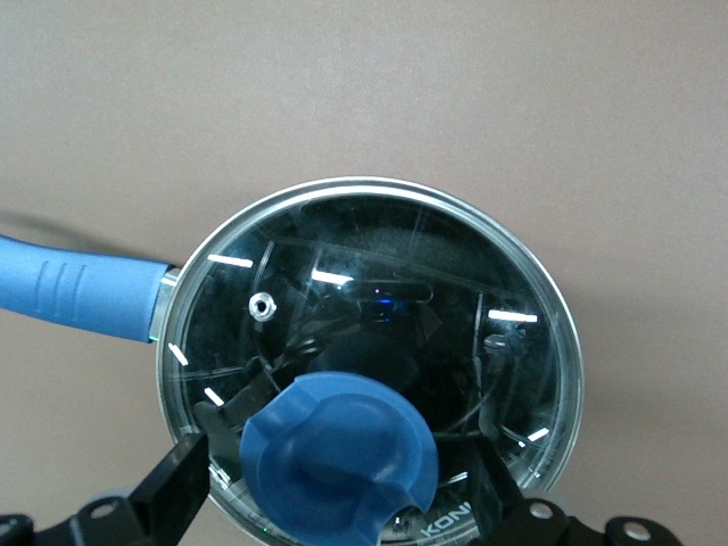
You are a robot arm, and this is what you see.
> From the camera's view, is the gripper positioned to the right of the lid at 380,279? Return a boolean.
false
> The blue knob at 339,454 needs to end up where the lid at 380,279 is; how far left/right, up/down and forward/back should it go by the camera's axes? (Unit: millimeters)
right: 14 millimeters, up: 54 millimeters and forward: 39 millimeters
